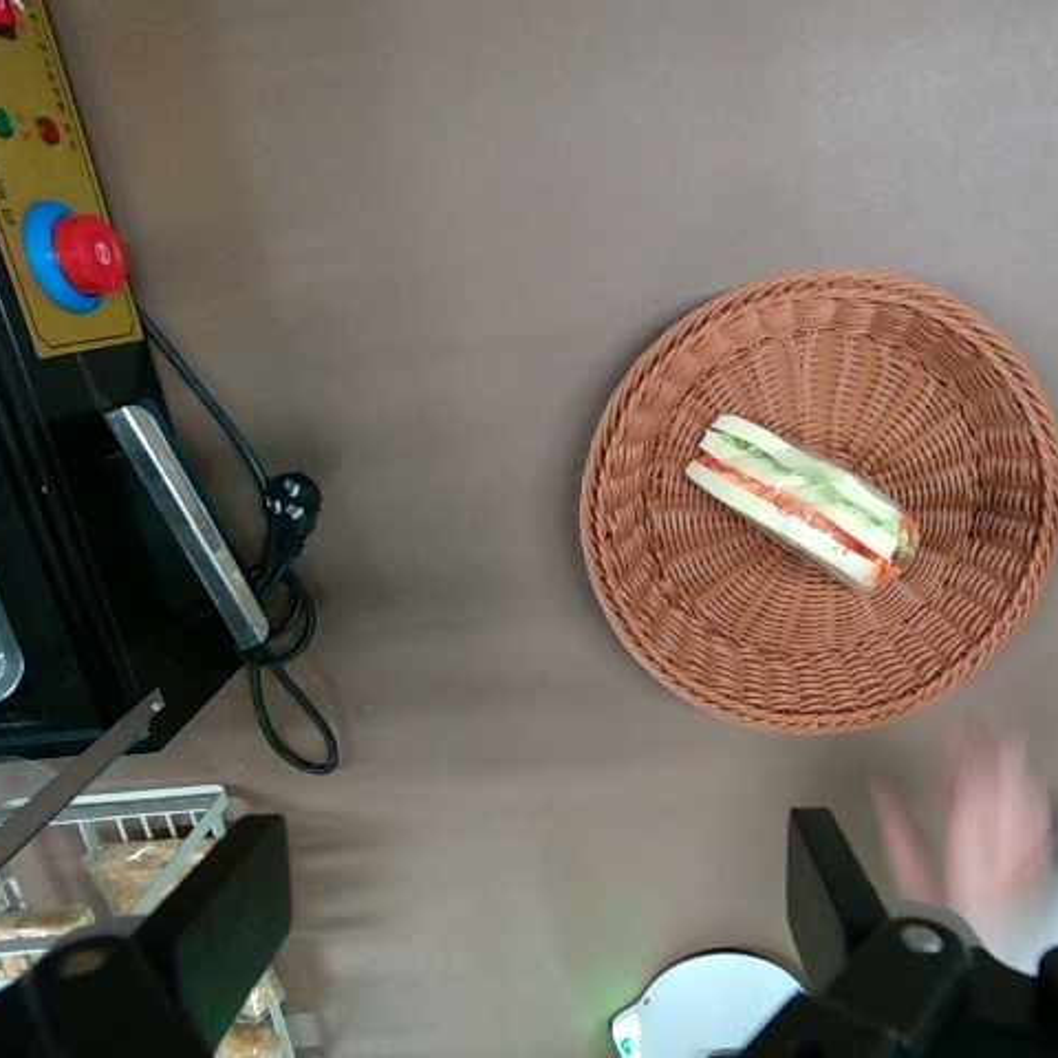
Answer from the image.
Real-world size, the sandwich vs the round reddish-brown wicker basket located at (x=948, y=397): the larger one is the round reddish-brown wicker basket.
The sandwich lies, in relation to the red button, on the right side of it in the image.
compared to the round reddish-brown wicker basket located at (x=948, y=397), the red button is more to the left in this shot.
